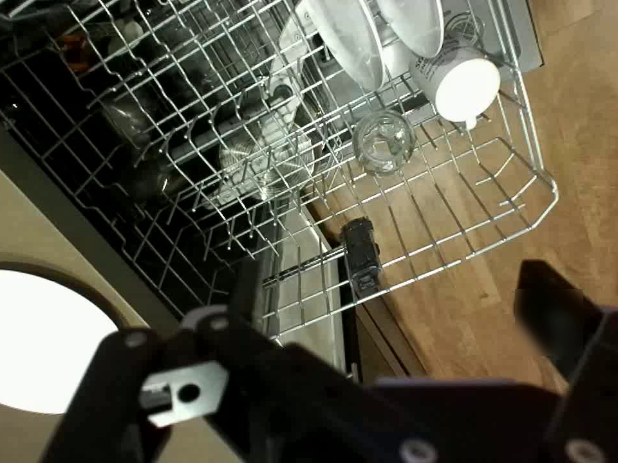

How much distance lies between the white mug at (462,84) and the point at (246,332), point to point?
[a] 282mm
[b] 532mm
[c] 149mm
b
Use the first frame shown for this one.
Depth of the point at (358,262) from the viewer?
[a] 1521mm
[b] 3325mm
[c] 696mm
c
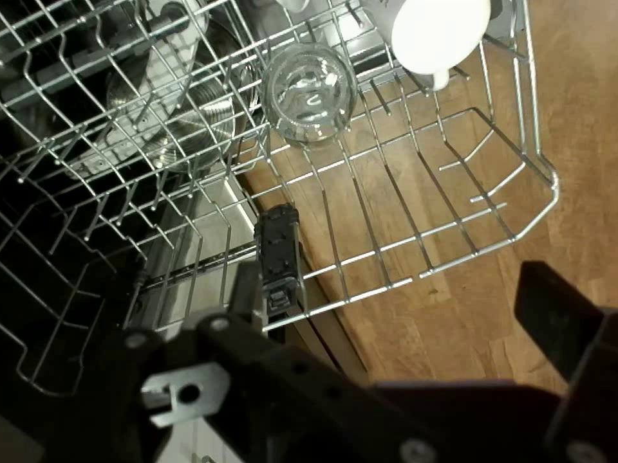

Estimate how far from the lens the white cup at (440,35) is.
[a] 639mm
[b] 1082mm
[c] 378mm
c
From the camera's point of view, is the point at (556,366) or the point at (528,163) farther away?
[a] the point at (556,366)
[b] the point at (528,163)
b
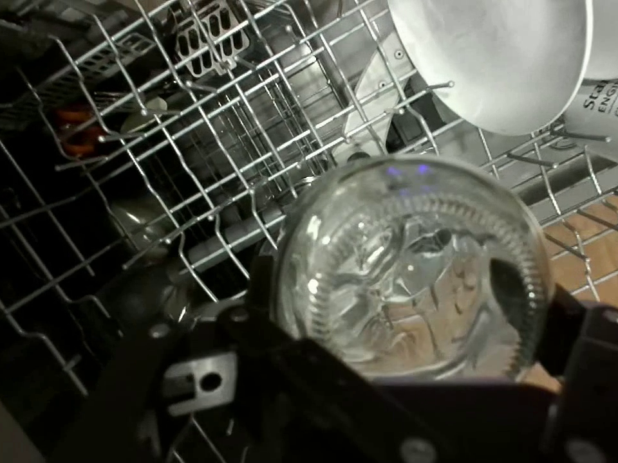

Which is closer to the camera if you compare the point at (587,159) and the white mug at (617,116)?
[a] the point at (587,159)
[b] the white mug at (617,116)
b
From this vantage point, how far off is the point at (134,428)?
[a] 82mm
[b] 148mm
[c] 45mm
a
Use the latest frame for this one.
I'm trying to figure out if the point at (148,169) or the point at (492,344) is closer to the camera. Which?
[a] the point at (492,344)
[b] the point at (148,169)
a
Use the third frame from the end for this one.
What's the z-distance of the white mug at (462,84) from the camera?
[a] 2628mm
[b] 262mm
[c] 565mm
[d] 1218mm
c
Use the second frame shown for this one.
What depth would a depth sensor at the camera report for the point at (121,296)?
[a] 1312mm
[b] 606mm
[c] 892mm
b
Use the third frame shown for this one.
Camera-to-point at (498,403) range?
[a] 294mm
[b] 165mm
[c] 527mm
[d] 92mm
d
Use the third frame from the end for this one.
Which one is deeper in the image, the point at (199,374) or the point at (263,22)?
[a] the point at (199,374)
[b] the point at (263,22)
b
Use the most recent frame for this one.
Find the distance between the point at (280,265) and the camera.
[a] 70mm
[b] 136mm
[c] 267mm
b
